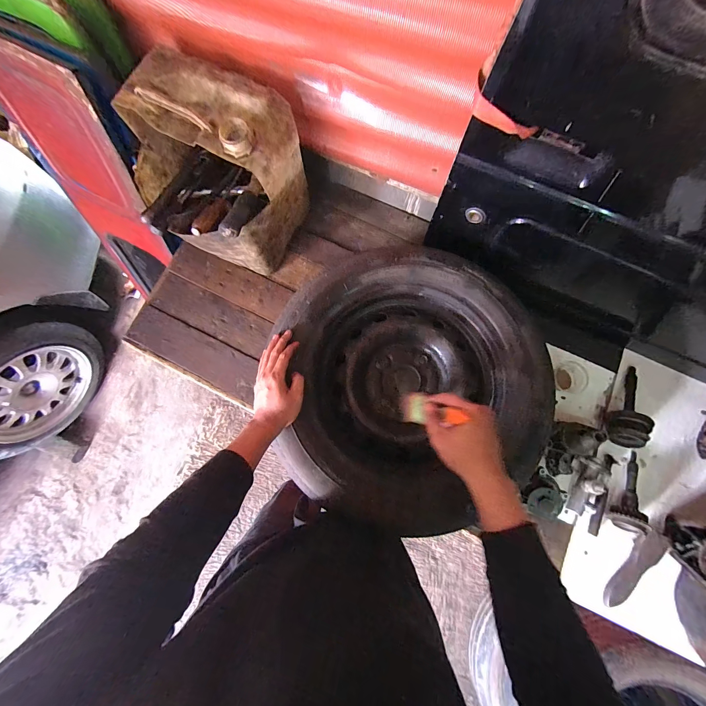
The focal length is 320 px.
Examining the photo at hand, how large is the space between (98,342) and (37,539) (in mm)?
838

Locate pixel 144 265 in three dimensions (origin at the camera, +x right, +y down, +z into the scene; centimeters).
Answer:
(-74.4, -31.3, 113.5)

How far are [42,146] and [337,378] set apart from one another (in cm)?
91.2

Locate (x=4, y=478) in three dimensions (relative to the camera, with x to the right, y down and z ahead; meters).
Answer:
(-1.421, 0.514, 1.301)

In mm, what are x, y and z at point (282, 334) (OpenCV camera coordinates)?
(-129, -35, 582)

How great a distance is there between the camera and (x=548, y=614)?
13.34 inches

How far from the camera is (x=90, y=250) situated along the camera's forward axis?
1233 mm

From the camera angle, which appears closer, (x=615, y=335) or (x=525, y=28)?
(x=525, y=28)

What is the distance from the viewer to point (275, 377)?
0.527 m

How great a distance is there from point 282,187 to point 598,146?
1.693 feet

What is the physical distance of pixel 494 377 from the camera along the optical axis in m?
0.611

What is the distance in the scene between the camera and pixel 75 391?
135.0cm

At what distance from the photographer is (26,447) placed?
1.235m

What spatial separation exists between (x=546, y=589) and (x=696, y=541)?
49.6 centimetres

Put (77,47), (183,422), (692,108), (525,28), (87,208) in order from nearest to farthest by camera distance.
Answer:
(525,28) → (77,47) → (692,108) → (87,208) → (183,422)

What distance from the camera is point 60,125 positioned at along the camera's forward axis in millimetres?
721

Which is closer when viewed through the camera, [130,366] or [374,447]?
[374,447]

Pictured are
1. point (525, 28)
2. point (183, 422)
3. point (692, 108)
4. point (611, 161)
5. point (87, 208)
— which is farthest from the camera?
point (183, 422)

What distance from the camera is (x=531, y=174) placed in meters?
0.474

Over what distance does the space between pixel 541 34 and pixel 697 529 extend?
2.793ft

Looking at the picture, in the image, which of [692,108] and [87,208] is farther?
[87,208]

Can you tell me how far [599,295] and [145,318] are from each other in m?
1.112

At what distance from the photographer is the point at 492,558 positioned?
1.225 ft
